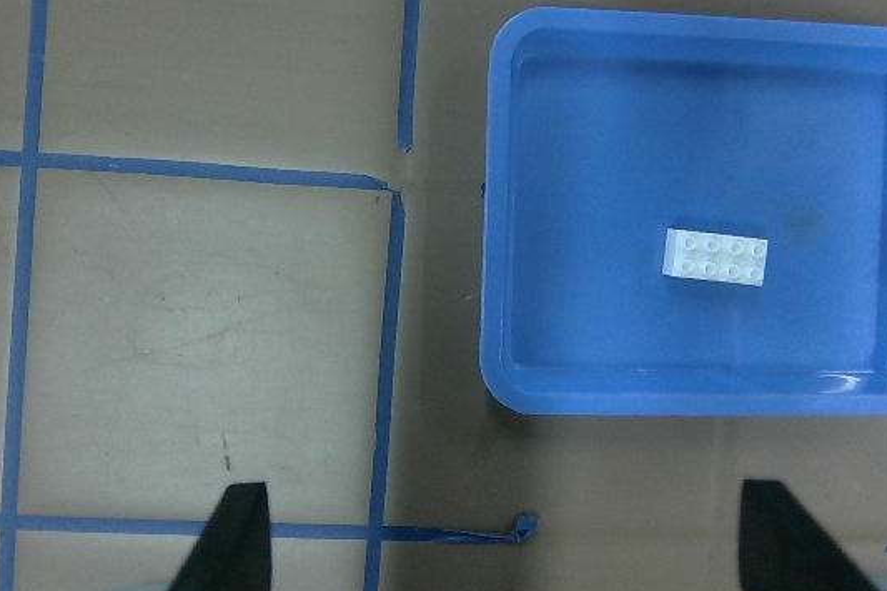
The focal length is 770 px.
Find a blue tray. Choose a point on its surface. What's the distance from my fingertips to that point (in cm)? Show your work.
Where the fingertips would meet: at (508, 489), depth ≈ 16.0 cm
Blue tray: at (789, 134), depth ≈ 54.9 cm
Ahead = object depth - fingertip depth = 54.9 - 16.0 = 38.9 cm
Right of the fingertips ≈ 23.0 cm
Down from the fingertips ≈ -11.4 cm
Distance = sqrt(ahead^2 + right^2 + down^2) = sqrt(38.9^2 + 23.0^2 + (-11.4)^2) = 46.6 cm
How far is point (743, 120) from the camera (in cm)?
54.6
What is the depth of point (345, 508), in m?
0.527
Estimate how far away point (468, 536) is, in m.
0.535
